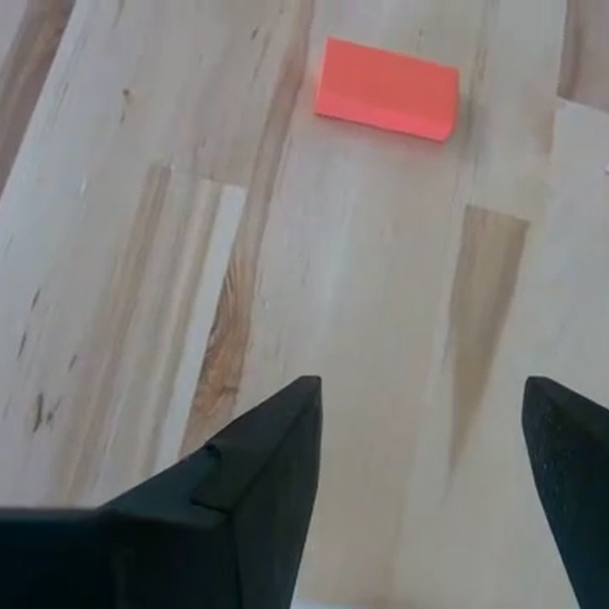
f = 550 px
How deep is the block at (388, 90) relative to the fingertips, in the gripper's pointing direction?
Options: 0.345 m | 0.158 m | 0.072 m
0.158 m

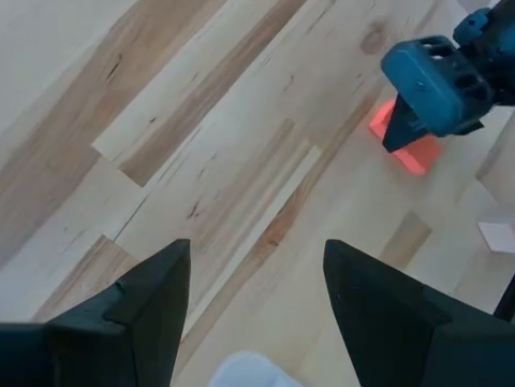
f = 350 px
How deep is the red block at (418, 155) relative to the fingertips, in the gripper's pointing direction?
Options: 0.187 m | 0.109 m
0.187 m

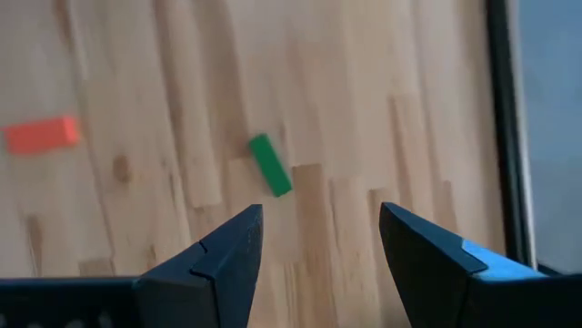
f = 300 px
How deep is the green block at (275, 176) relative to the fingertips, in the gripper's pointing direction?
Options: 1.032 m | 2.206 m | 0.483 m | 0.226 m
0.226 m

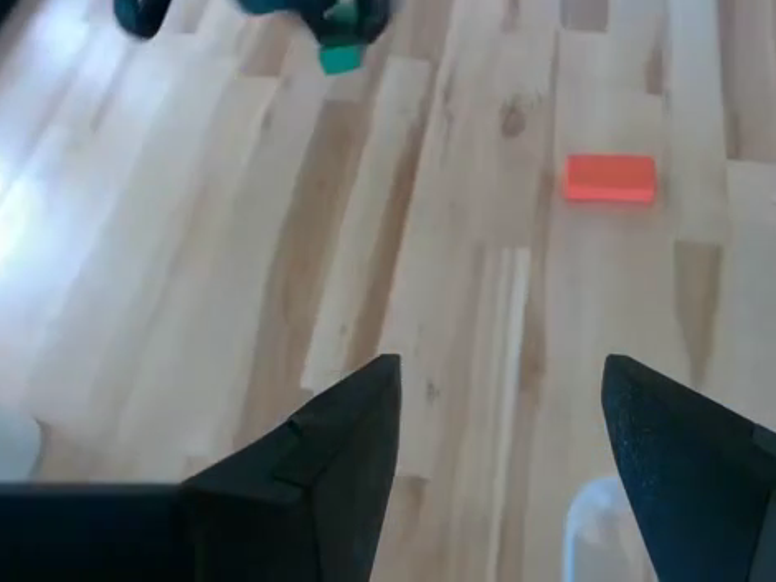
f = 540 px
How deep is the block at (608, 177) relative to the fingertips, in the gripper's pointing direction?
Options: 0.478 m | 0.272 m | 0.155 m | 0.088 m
0.272 m

